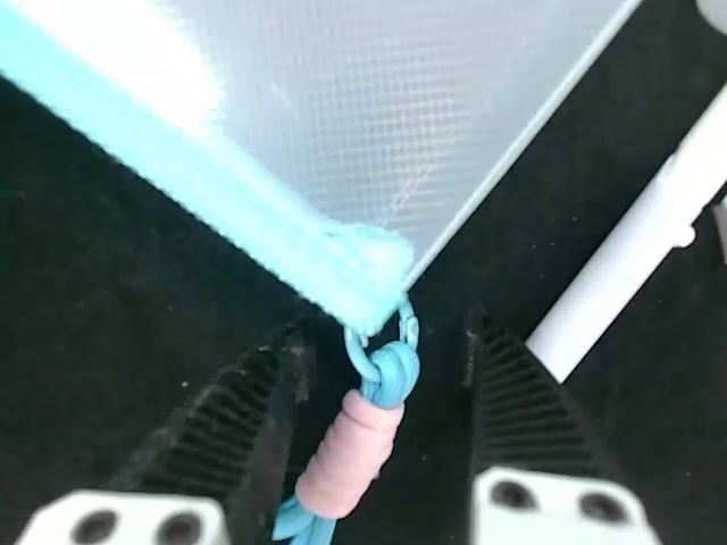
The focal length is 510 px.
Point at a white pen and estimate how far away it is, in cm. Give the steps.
Pixel: (636, 273)
Edges: (623, 217), (668, 252)
Size in pixels = √((668 − 623)² + (252 − 217)²) = 57 px
Actual size ≈ 1.2 cm
Distance = focal length × actual size ÷ size in pixels = 510 × 1.2 ÷ 57 = 10.7 cm
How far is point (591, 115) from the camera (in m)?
0.119
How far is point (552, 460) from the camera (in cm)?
8.6
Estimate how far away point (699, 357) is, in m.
0.138
